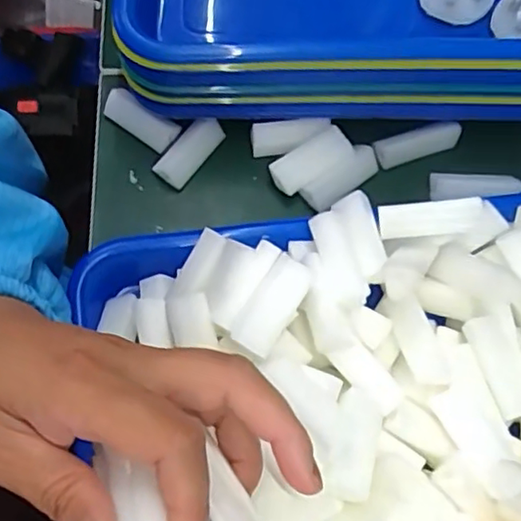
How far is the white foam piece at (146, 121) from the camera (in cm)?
36.4
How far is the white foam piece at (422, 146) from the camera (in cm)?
35.3
